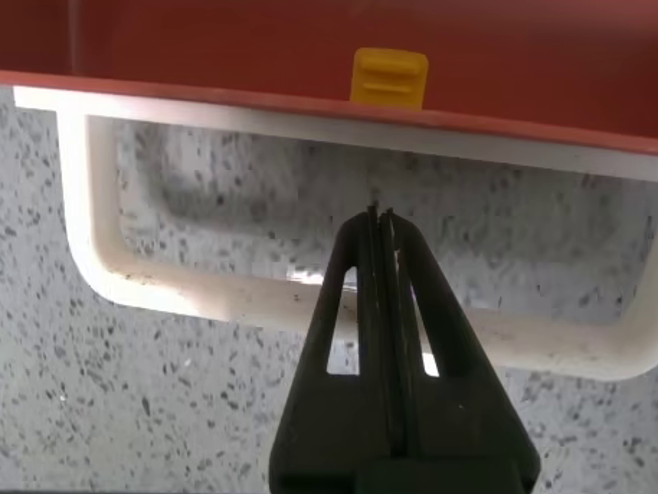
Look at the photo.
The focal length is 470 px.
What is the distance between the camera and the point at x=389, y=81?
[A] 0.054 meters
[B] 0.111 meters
B

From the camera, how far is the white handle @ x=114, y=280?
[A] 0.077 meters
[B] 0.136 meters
B

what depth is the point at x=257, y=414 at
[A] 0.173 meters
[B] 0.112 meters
A

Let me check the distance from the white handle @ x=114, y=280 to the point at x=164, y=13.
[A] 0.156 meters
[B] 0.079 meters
B

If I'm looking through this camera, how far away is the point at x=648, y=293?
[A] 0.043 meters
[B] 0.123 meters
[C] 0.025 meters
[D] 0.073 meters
B

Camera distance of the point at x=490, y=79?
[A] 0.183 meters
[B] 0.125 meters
B

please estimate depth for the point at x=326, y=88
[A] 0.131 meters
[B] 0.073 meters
A

